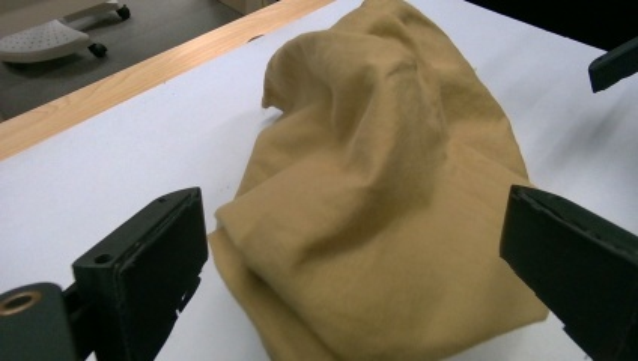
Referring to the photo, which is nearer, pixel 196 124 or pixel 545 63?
pixel 196 124

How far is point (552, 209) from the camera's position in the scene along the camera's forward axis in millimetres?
76

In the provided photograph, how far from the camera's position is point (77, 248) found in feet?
0.806

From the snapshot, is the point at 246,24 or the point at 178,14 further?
the point at 178,14

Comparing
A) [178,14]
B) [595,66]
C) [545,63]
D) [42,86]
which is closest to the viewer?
[595,66]

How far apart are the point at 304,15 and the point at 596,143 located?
368mm

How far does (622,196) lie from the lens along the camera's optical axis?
0.852 ft

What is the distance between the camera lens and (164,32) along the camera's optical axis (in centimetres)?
161.5

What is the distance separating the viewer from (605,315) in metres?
0.064

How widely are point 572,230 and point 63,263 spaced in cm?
30.0

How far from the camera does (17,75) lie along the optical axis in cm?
142.4

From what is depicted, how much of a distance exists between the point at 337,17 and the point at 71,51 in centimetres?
152.1

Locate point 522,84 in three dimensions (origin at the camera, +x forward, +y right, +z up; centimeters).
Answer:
(34.7, 21.8, 10.3)

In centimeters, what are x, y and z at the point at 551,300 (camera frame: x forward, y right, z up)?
(7.6, 5.5, -2.8)

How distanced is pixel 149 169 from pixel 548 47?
46.2cm

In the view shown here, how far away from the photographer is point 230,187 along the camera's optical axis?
0.277 m

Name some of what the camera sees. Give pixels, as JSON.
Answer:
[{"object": "cloth", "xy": [376, 187]}]

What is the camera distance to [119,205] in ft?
0.883
